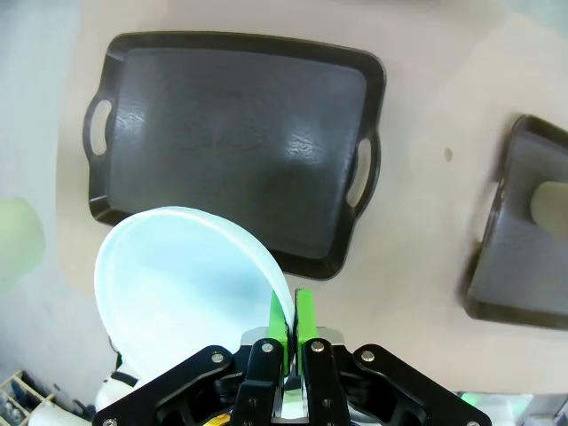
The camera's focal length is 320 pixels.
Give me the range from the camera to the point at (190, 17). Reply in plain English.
That's 378 mm.
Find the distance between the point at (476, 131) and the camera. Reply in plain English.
Looks like 355 mm.
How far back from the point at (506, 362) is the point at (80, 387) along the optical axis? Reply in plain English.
Roughly 1534 mm.
